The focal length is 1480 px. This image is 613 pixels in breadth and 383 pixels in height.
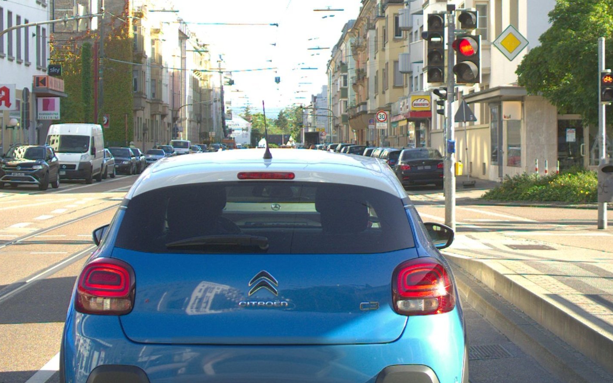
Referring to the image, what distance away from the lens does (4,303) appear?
14357mm

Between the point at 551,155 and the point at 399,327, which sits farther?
the point at 551,155

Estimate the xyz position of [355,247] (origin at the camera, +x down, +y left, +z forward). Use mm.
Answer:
(223, -197, 5940)

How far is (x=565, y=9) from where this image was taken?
158ft

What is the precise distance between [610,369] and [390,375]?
382 cm

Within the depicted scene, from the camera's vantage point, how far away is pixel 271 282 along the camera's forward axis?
230 inches

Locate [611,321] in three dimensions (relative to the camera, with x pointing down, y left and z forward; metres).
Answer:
(0.87, -2.06, 10.00)

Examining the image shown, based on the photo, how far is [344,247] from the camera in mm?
5948

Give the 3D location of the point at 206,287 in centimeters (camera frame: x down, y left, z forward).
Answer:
(37, 39, 582)

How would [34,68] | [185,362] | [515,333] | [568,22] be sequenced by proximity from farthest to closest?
[34,68] → [568,22] → [515,333] → [185,362]

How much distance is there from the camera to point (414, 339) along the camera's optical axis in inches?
231

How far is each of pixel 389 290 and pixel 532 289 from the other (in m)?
6.69

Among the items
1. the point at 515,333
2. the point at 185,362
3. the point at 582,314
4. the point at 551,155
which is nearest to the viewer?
the point at 185,362

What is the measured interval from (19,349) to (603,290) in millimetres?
4749

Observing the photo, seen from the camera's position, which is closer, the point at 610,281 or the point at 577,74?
the point at 610,281

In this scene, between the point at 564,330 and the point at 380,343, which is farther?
the point at 564,330

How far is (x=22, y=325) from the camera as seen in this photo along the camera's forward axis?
41.1 feet

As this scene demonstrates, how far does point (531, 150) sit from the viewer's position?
4929 cm

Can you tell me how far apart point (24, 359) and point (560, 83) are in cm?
3249

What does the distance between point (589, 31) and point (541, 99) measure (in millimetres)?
8571

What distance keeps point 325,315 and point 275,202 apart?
0.51m

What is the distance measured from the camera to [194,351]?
18.9 ft

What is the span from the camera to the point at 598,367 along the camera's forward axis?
30.5 ft
